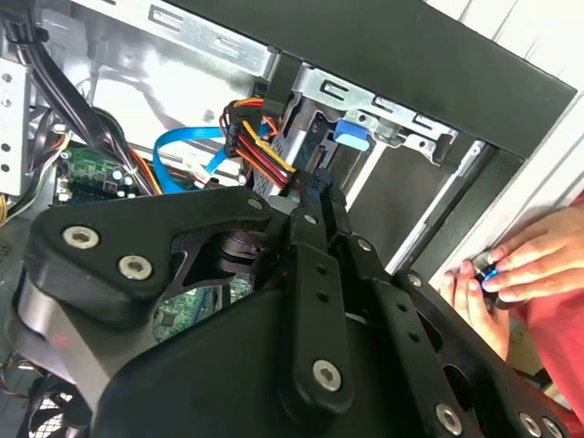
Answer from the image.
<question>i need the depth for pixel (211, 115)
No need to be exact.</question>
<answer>32 cm</answer>
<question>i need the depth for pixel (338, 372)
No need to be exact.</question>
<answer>7 cm</answer>
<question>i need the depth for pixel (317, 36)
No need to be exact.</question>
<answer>14 cm</answer>
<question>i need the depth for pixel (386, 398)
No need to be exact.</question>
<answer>7 cm</answer>
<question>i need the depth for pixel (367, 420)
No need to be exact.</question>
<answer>7 cm</answer>
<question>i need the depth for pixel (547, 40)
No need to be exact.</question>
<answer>32 cm</answer>
